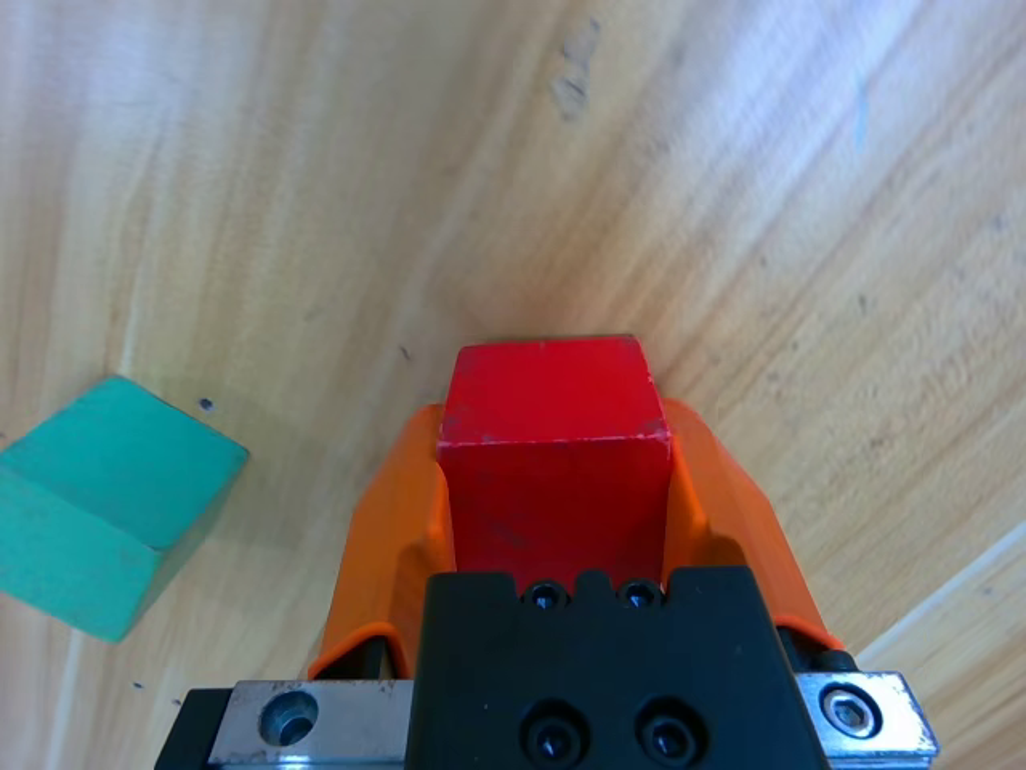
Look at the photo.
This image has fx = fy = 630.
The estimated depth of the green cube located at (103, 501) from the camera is 0.138 metres.
